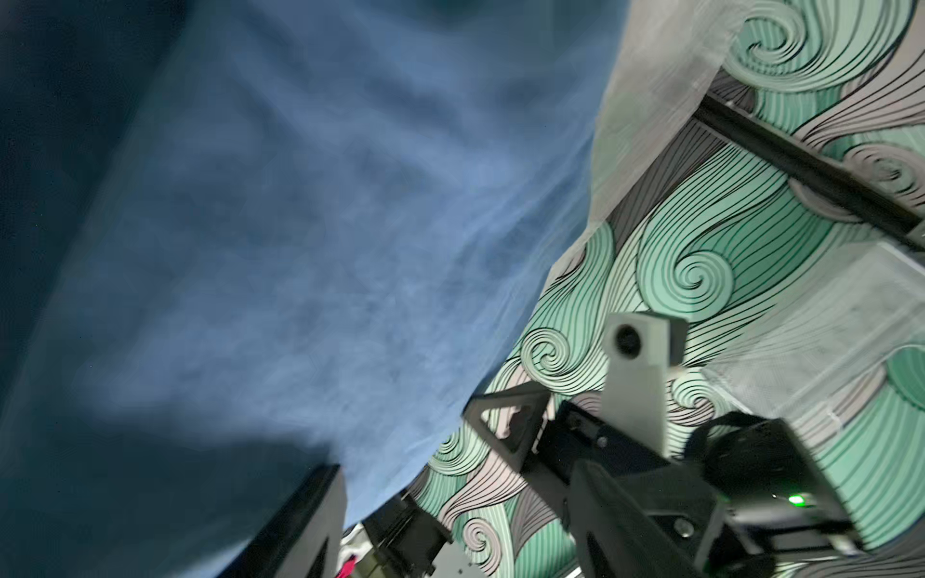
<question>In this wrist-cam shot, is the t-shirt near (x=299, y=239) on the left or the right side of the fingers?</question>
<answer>The t-shirt near (x=299, y=239)? left.</answer>
